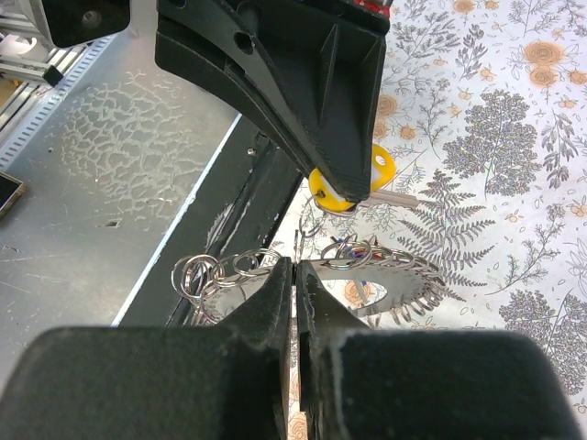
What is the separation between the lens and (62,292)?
0.452 metres

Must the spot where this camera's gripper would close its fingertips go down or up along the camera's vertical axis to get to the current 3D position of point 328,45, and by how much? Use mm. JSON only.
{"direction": "up", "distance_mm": 99}

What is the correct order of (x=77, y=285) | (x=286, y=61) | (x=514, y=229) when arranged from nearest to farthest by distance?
1. (x=286, y=61)
2. (x=514, y=229)
3. (x=77, y=285)

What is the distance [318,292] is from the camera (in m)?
0.104

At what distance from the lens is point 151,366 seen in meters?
0.032

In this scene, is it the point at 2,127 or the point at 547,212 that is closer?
the point at 547,212

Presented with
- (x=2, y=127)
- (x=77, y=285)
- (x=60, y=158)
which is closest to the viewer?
(x=77, y=285)

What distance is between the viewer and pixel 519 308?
0.347 meters

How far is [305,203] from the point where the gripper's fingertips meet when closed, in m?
0.291

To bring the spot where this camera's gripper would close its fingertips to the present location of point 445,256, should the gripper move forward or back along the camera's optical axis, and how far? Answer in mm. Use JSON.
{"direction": "forward", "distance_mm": 233}

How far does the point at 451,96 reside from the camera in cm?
46.7

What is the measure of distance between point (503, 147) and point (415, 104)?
12.3 centimetres

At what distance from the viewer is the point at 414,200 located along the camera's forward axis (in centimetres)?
16.7

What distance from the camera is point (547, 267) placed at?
0.358 m

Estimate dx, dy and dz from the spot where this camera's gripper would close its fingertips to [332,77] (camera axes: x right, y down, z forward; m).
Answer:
(0.017, -0.086, 0.014)

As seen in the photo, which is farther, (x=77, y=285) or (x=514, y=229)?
(x=77, y=285)

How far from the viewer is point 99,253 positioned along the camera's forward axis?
0.466 m

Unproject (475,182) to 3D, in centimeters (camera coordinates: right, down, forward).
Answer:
(20.6, -4.8, 41.1)

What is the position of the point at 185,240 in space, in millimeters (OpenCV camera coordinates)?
(-138, 21, 448)

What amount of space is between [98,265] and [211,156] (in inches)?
8.06

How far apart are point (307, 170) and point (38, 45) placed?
0.793 m

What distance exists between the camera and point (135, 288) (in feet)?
1.426

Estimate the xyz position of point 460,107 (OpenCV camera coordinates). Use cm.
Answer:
(21.1, -14.9, 45.7)

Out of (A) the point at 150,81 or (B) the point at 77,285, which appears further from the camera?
(A) the point at 150,81

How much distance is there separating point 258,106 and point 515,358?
5.97 inches

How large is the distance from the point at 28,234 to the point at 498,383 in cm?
61.8

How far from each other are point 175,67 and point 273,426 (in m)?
0.163
